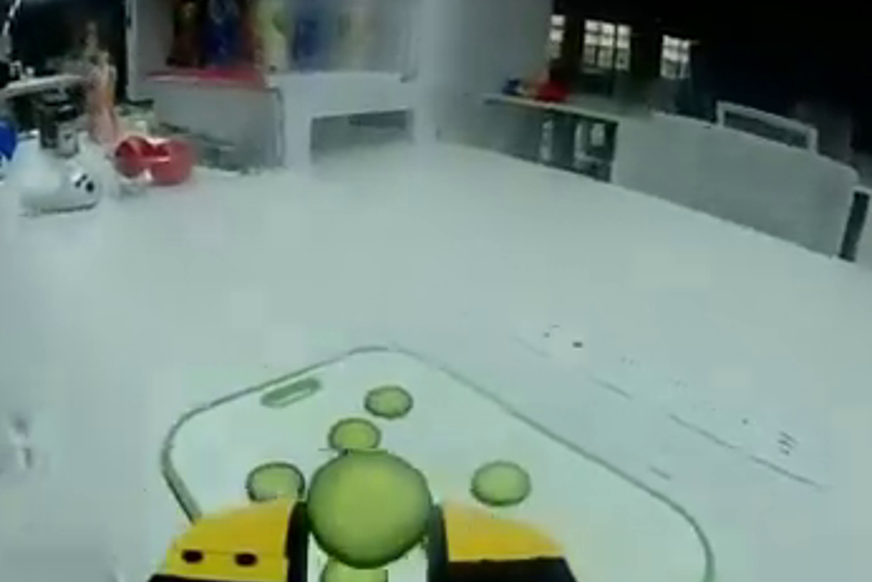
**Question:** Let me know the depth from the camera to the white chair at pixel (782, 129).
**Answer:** around 1497mm

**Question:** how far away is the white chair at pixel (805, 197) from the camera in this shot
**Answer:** around 687mm

